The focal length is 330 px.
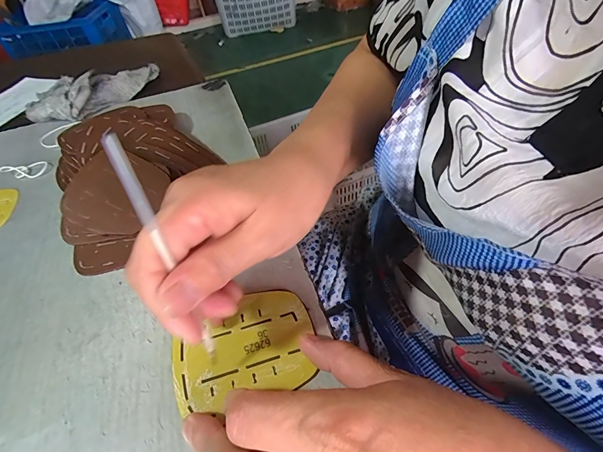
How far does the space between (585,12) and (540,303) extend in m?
0.124

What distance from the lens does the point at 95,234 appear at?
265 millimetres

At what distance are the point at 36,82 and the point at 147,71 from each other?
0.201 meters

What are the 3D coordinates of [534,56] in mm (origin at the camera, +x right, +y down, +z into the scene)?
(111, -81, 157)

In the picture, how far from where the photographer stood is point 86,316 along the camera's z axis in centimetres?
23.0

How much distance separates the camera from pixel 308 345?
18.6 cm

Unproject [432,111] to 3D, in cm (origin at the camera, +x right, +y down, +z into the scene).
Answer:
(8.1, -7.1, 20.4)

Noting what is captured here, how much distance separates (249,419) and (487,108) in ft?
0.614

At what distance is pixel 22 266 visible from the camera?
265mm

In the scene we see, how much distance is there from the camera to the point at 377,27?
30.1 cm

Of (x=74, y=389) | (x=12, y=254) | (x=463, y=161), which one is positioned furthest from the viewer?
(x=12, y=254)

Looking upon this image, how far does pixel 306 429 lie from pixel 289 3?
288.9 cm

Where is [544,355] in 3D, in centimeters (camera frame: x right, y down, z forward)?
(11.0, 5.9, 14.9)

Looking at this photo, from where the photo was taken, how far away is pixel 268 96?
2044 mm

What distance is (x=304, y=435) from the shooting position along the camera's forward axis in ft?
0.412

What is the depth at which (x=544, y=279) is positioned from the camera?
0.499 ft

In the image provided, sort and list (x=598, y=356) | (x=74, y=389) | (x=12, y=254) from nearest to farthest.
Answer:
(x=598, y=356) < (x=74, y=389) < (x=12, y=254)

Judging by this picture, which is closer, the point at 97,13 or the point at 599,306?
the point at 599,306

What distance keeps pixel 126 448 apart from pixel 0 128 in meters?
0.457

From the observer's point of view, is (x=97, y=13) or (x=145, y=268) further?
(x=97, y=13)

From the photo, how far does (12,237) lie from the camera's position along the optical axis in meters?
0.290

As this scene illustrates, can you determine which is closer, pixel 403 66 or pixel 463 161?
pixel 463 161

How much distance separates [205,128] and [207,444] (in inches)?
12.39
